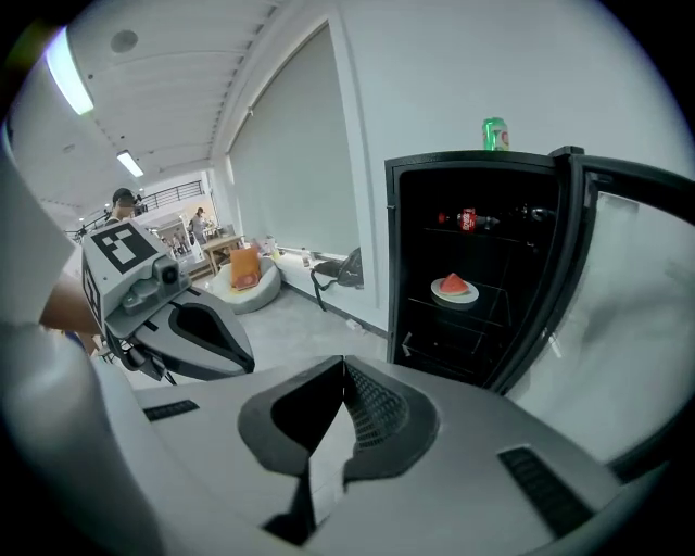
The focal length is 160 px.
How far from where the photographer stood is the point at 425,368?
0.687 m

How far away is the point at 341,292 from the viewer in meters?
1.276

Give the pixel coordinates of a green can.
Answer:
(495,135)

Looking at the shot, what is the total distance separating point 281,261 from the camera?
6.171ft

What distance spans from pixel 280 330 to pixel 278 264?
85.3cm

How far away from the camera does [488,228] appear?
31.8 centimetres

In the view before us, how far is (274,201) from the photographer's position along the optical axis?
1707 mm

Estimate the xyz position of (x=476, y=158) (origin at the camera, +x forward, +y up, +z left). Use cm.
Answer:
(21.4, 21.6, -23.5)

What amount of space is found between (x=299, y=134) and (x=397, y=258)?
4.714 feet

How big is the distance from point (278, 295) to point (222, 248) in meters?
1.897

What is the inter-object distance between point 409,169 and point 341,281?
94.7 cm

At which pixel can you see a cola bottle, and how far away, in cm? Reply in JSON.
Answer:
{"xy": [468, 219], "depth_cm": 33.6}

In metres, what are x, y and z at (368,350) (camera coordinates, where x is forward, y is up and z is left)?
(1.096, -0.523, -0.151)

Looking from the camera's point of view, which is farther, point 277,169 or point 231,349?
point 277,169

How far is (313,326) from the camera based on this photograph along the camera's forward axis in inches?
54.51

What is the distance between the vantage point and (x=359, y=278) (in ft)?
3.582

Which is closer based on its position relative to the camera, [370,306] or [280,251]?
[370,306]

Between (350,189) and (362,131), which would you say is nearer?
(362,131)

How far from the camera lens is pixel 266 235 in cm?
216.7
